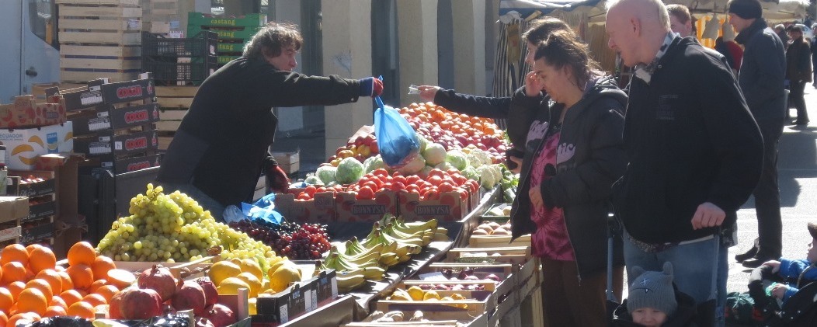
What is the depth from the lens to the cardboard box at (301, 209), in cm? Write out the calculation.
Opposite edges: (277, 208), (335, 206)
Actual size across the view ~ 36.0 cm
Size in pixels = sqrt((335 - 277)**2 + (208 - 206)**2) = 58 px
Focal length ~ 950 px
Depth = focal length * actual size / size in pixels = 950 * 36.0 / 58 = 589.7 cm
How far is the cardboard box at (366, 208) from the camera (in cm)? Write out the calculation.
Opposite edges: (335, 207), (397, 205)
Actual size across the view ~ 38.0 cm
Size in pixels = sqrt((397 - 335)**2 + (207 - 205)**2) = 62 px
Depth = focal length * actual size / size in pixels = 950 * 38.0 / 62 = 582.3 cm
